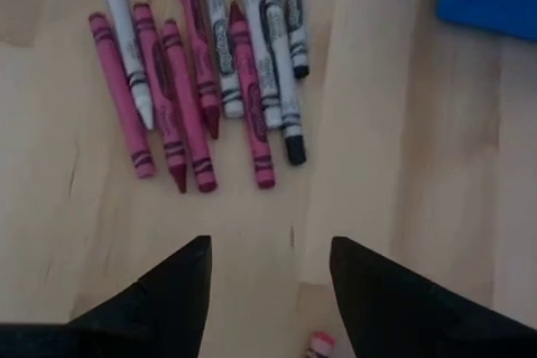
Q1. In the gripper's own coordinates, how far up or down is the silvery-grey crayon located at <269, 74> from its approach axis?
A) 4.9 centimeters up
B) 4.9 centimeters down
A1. A) 4.9 centimeters up

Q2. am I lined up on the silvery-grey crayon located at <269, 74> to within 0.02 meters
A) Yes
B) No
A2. B) No

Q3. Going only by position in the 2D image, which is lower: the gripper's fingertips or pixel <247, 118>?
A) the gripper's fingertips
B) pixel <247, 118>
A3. A) the gripper's fingertips

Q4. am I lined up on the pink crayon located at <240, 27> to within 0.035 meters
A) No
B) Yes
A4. A) No

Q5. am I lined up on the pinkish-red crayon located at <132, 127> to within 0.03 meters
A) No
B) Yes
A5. A) No

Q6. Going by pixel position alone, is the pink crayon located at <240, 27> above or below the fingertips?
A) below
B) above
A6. B) above

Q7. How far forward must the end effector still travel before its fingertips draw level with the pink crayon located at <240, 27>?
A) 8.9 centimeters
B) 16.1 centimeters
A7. A) 8.9 centimeters

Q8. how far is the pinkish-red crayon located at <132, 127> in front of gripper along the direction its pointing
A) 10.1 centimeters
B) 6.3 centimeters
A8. B) 6.3 centimeters

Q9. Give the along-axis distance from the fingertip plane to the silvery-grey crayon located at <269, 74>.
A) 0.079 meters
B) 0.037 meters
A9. A) 0.079 meters

